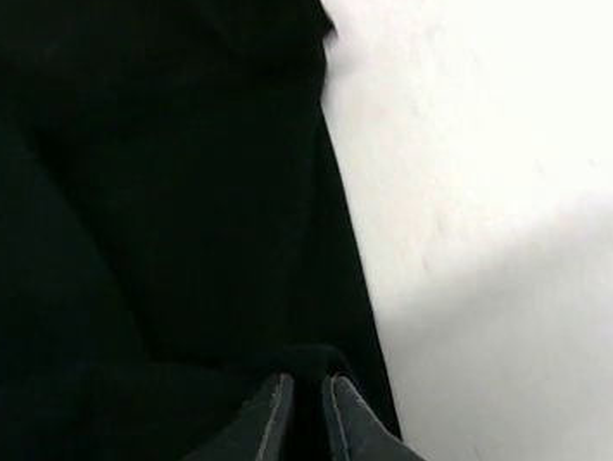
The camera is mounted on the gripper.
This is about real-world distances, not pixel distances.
**Question:** The point at [432, 266] is how far from the point at [132, 259]? Reply in plain English.
**Answer:** About 103mm apart.

**Question:** 300mm — is the point at [432, 266] closer than that to the camera?
**Answer:** Yes

**Question:** How far from the point at [354, 64] is the point at [582, 204]? Reply in plain English.
**Answer:** It's about 97mm.

**Question:** Distance of the point at [227, 273] from the lens? Reply in plain English.
**Answer:** Approximately 227mm.

